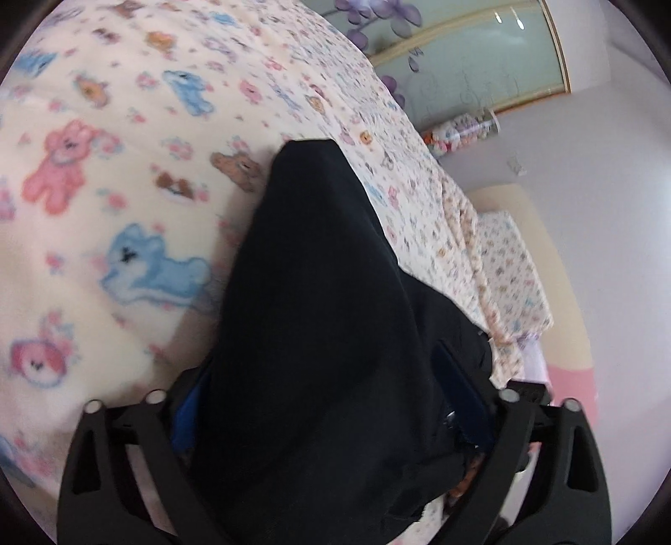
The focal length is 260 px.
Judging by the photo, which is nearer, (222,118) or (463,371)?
(463,371)

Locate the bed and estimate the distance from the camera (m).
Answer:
(126, 234), 0.073 m

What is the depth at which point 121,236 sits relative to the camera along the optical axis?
71 mm

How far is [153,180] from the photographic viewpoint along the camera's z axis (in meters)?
0.090

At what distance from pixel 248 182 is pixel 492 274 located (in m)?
1.138

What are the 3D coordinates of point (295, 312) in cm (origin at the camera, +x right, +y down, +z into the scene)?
(-1.5, 1.4, 9.6)

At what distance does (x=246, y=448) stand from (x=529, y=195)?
6.160 feet

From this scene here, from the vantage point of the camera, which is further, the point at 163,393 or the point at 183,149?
the point at 183,149

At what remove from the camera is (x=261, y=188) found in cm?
15.5

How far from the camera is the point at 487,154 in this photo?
159.3 centimetres

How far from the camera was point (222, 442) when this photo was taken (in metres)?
0.068

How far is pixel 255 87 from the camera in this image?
180mm

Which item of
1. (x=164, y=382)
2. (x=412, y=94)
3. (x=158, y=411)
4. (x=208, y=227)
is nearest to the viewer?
(x=158, y=411)

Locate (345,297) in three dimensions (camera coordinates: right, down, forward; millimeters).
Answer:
(4, 9, 105)

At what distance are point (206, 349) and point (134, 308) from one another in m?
0.036

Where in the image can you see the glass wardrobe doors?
(482, 71)

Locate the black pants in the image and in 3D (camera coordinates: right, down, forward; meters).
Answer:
(318,327), at (-0.006, 0.020, 0.096)

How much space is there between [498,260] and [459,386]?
118.2 centimetres

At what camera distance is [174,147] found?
107 millimetres

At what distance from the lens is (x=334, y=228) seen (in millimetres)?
119
